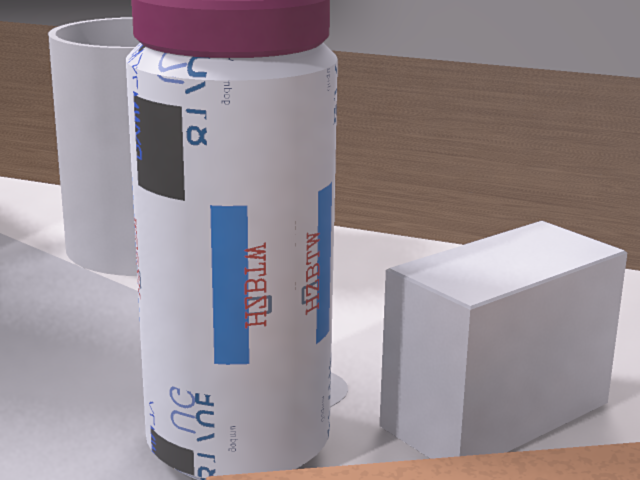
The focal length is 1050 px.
### Please report the distance between the lens and the jar at (234, 229). I need it in inches.
11.4 inches.

### What distance separates the jar at (234, 229) from the box at (499, 340) (inches)?
3.7 inches.

### For this image, determine the depth of point (623, 153). I need it in inches.
136.7 inches.

### Is the box at (499, 340) at less than 7.9 inches from the camera?
No.

